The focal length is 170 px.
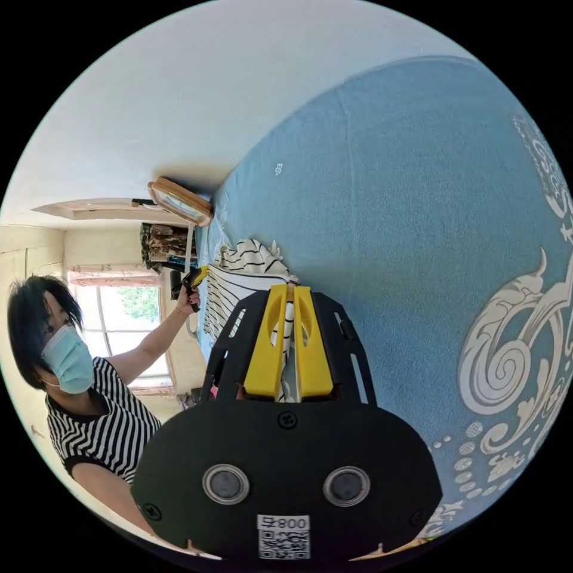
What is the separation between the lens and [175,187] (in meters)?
0.638

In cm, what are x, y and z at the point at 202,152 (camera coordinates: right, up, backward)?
(-31.8, 51.7, -44.1)

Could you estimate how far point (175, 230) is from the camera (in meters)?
2.204

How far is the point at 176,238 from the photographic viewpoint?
2.163 metres

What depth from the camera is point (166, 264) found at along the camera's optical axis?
2.598 m

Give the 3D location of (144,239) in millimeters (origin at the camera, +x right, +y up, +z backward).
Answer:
(-2332, 846, -2026)

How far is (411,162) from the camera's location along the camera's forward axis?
0.367 ft

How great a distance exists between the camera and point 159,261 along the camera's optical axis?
2.248m

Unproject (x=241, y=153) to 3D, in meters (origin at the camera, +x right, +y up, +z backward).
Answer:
(-0.167, 0.493, -0.460)

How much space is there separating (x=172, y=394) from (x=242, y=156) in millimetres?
5407

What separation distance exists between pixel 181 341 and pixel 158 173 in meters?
4.030

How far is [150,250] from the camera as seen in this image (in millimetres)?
2034

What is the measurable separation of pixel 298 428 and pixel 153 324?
4.477 meters

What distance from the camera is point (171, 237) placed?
211.6 centimetres

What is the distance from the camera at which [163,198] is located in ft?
2.594

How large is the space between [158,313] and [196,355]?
148.9 cm
